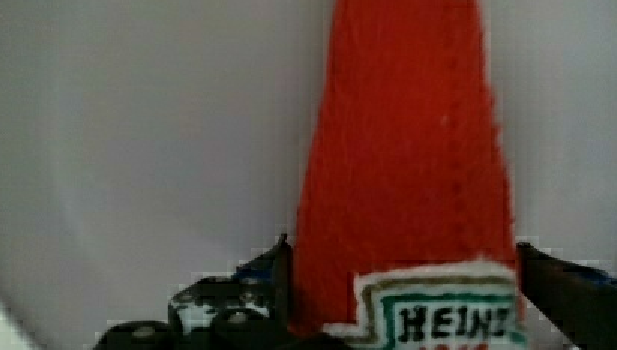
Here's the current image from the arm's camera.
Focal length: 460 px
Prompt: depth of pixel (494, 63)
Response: 17.2 centimeters

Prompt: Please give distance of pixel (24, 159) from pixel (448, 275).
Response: 14.8 centimeters

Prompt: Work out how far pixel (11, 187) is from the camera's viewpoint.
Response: 16.5 centimeters

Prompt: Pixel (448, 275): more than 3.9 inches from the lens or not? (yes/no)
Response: Yes

